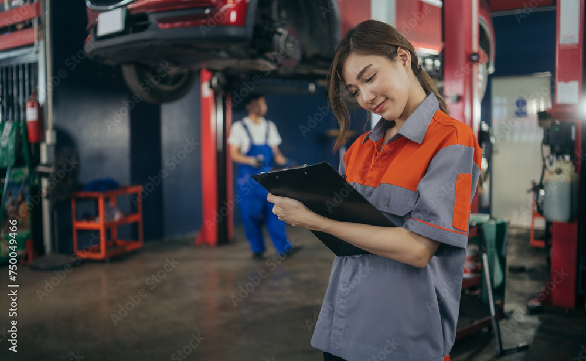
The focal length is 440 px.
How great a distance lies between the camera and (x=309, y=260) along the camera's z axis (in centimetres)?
425

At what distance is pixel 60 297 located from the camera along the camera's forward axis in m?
3.24

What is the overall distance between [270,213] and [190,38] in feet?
6.93

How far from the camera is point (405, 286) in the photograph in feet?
2.92

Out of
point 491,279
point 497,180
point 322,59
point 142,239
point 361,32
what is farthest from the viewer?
point 497,180

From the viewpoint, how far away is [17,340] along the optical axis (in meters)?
2.50

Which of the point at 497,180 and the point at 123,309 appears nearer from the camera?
the point at 123,309

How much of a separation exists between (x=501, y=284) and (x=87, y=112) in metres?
4.09

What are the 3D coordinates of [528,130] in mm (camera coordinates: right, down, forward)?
(3191, -678, 5996)

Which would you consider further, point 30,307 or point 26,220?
point 26,220

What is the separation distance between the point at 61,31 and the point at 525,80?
5571mm

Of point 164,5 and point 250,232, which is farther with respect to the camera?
point 250,232

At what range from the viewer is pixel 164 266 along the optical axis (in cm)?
407

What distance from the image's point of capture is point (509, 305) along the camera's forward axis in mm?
3104

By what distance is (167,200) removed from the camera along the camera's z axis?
5305 mm

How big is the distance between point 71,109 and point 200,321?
2827 millimetres

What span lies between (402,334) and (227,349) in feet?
5.54

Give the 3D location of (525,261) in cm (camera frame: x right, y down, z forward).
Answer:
(226, 79, 430)

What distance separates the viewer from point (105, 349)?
2385 mm

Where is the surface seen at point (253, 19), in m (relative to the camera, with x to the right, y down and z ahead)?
(-0.25, -1.00, 2.76)

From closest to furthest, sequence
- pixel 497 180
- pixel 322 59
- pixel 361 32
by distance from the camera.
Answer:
pixel 361 32, pixel 322 59, pixel 497 180

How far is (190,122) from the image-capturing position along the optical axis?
18.1ft

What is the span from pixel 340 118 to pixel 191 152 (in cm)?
466
